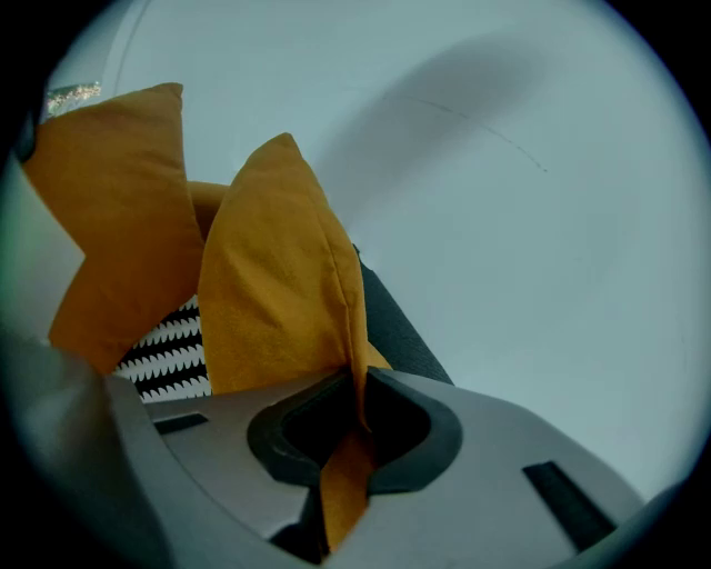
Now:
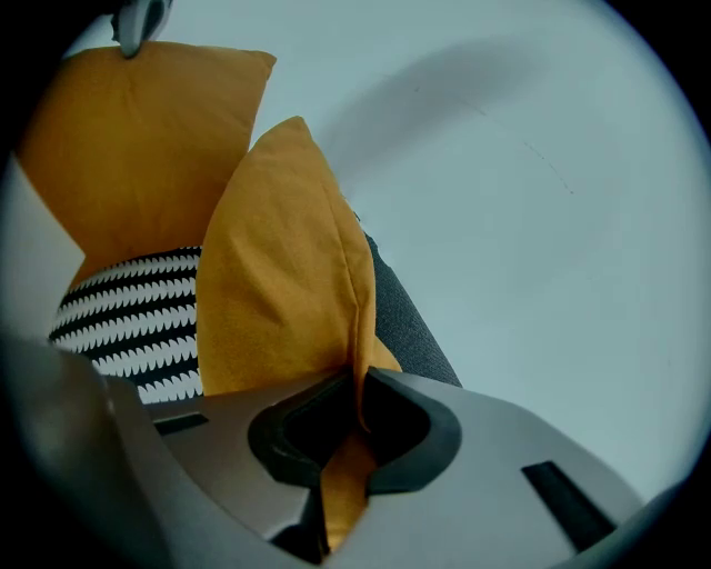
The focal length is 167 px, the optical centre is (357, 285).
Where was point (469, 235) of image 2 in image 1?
[430, 229]
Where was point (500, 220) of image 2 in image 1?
[457, 211]
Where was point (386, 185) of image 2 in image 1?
[357, 194]
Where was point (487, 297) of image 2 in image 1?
[452, 284]
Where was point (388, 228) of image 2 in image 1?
[362, 232]
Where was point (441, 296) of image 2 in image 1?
[411, 288]
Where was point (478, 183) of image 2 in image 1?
[434, 182]
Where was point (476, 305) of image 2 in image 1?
[443, 292]
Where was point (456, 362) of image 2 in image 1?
[433, 350]
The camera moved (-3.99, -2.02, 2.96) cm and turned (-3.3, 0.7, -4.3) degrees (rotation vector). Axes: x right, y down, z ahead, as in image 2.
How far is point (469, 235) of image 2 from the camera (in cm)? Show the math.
In image 1: (430, 229)
Lens distortion: too large to triangulate
Estimated depth ≈ 19.8 cm
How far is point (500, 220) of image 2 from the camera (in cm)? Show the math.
In image 1: (457, 211)
Lens distortion: too large to triangulate
Estimated depth ≈ 17.0 cm
